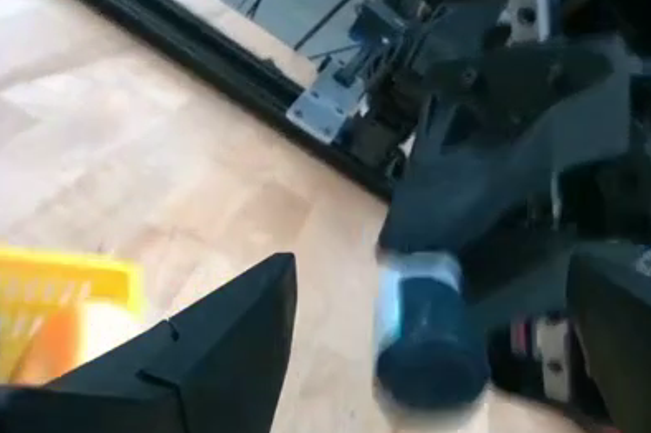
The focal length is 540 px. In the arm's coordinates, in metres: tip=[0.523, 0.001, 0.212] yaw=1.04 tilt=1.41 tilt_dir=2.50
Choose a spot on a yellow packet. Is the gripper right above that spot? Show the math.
Yellow packet: pixel (32, 308)
Going straight down, the gripper lands at: (432, 272)
Error right in the image ≈ -0.085 m
Error up in the image ≈ 0.083 m (as if seen from straight overhead; perspective puts the point's pixel below the landing spot)
Image right, in the arm's axes = (cos(yaw), sin(yaw)) = (cos(1.04), sin(1.04)) = (0.506, 0.862)
Image up, in the arm's axes = (-sin(yaw), cos(yaw)) = (-0.862, 0.506)
Move = error right × image right + error up × image up = -0.085 × (0.506, 0.862) + 0.083 × (-0.862, 0.506) = (-0.115, -0.031) m
New position = tip + move = (0.523, 0.001) + (-0.115, -0.031) = (0.408, -0.030) m
Length of the move = √((-0.115)² + (-0.031)²) = 0.119 m
Lined up (within 0.02 m)? 0.119 ≥ 0.02, so no
